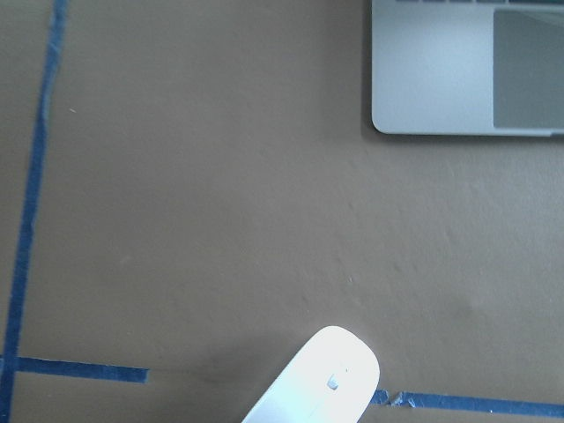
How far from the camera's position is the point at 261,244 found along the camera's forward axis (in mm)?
282

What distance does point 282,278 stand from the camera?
0.926ft

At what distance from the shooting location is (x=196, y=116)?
0.920ft

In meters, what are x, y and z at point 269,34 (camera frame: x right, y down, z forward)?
(-0.009, -0.124, 0.284)

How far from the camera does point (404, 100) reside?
0.285 metres

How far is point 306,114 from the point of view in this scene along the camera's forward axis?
284mm

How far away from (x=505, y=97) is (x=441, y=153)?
60 millimetres

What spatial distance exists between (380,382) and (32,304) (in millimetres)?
242

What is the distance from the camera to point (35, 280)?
274 mm

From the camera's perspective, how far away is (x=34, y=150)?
0.275 metres

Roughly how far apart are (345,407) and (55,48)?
0.995 feet

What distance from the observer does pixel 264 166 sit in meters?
0.282

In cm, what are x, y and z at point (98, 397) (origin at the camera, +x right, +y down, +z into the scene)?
(-12.4, 12.3, 27.5)

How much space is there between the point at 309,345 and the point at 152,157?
0.164 metres

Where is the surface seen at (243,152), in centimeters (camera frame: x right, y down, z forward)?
(-2.7, -4.2, 28.2)

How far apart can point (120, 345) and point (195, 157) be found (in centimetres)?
13.7

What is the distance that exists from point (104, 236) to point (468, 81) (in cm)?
27.3

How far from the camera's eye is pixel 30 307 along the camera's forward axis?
273 millimetres
